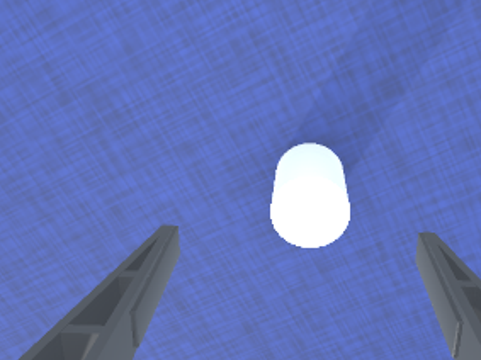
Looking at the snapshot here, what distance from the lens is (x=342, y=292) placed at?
23.6 cm

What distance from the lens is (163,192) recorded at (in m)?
0.226

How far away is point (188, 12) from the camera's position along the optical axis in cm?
19.3

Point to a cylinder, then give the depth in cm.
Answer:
(310, 196), 17.9 cm

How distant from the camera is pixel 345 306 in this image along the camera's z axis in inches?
9.41

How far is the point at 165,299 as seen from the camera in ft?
0.819

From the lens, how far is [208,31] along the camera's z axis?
19.5 cm
